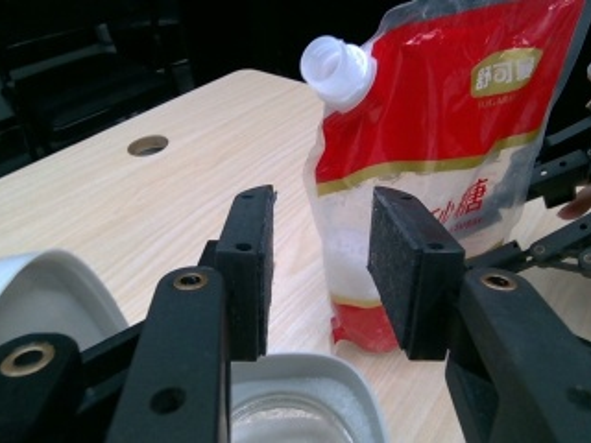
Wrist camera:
Q1. What's the distance from my viewpoint to the pouch near (x=449, y=119)? (Unit: centimeters) Leave out the unit.
A1. 16.7

Q2. Between the pouch near (x=449, y=119) and point (x=255, y=35), what's the distance? (Unit: centimeters) Leave out the unit.
A2. 141.5

Q3. Is the distance from the camera to point (x=294, y=373) greater than the distance to point (x=255, y=35)? Write 1 for yes and 0 for no.
A3. 0

Q4. Depth reading at point (x=422, y=419)? (Unit: centimeters) Leave out the unit.
A4. 23.2

Q5. Is point (x=74, y=318) less than 8 cm out from the lens? Write 1 for yes and 0 for no.
A5. 0

Q6. How far back from the lens is point (x=536, y=203)? (Unit: centimeters) Leave out the unit.
A6. 36.8

Q7. What depth does the camera see point (x=235, y=85) at? (Unit: centimeters) Leave out the unit.
A7. 61.6

